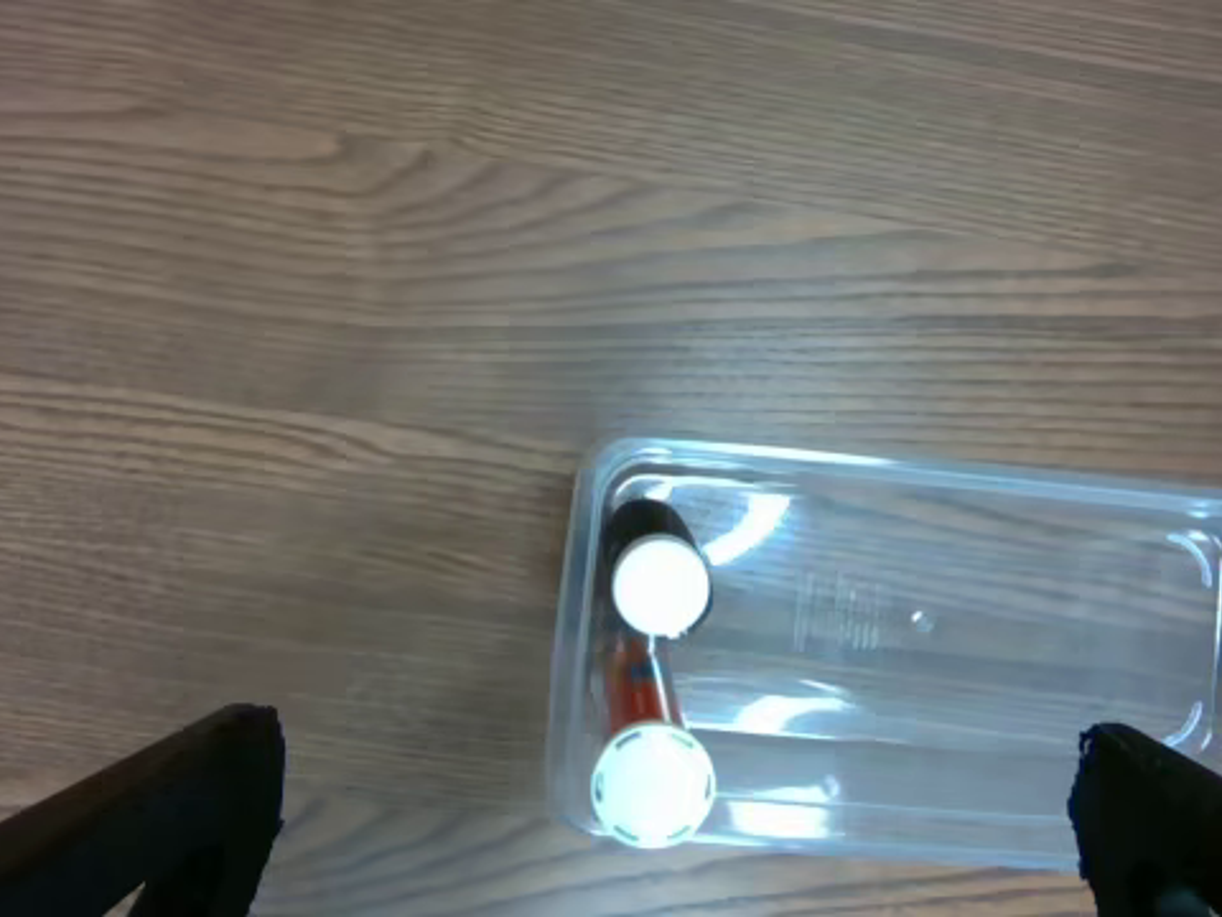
How wide do my fingers need to spread to hold the white cap seen at 653,773 (cm)? Answer in a sentence.
The white cap seen at 653,773 is approximately 2.7 centimetres in width.

In terms of distance to the camera, which is greater: the container seen at 968,610 or the white cap seen at 653,773? Answer in a sentence.
Comparing the white cap seen at 653,773 and the container seen at 968,610, the more distant object is the container.

